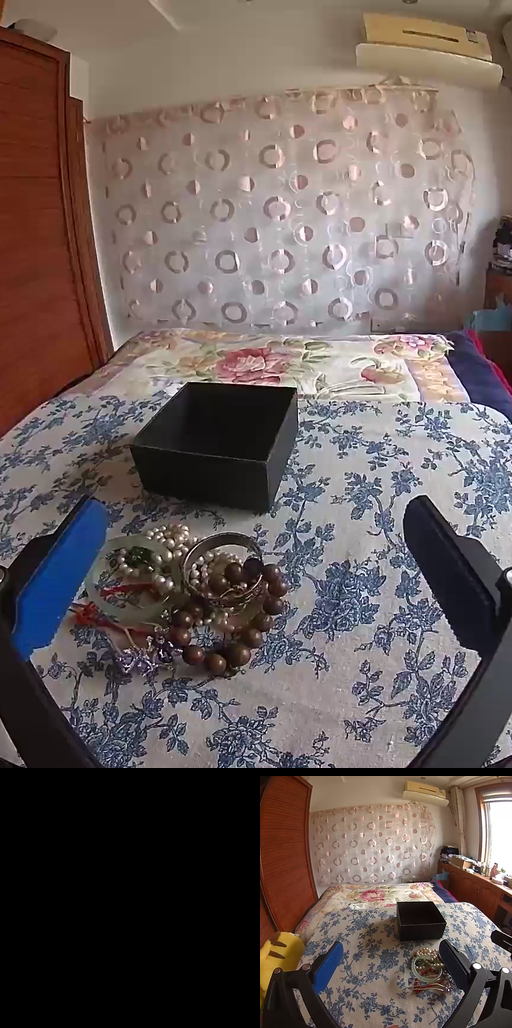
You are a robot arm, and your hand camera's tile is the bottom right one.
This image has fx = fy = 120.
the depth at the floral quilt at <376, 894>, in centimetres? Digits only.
130.8
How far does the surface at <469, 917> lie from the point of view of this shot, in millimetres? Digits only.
389
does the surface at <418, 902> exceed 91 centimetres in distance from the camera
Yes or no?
No
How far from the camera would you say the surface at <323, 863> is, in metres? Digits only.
1.937
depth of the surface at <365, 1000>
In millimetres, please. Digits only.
168
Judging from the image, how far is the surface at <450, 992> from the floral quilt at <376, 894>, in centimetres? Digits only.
120.0
